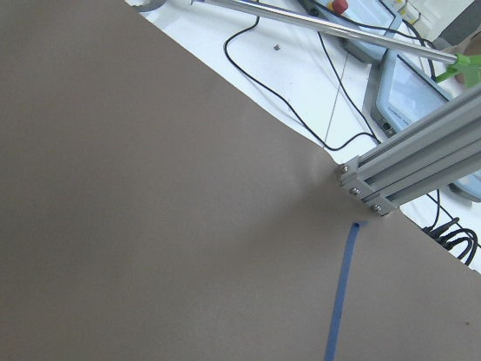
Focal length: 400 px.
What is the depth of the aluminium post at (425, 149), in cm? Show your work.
Real span ≈ 6.5 cm
Edges: (411, 126), (446, 184)
Span in pixels = sqrt((446 - 411)^2 + (184 - 126)^2) = 68 px
Distance = focal length * real span / span in pixels = 400 * 6.5 / 68 = 38.2 cm
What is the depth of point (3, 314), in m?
0.237
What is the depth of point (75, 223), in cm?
27.9
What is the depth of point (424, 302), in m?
0.433
